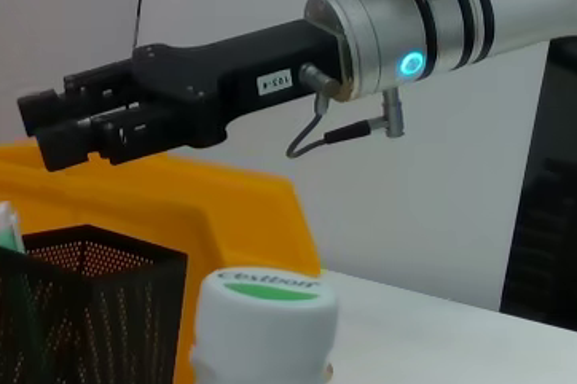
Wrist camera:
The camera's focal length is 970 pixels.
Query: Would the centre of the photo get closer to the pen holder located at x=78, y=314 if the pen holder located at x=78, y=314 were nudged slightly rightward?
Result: yes
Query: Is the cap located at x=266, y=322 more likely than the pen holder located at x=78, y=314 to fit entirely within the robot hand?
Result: yes
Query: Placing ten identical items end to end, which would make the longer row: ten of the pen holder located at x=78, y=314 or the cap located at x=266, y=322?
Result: the pen holder
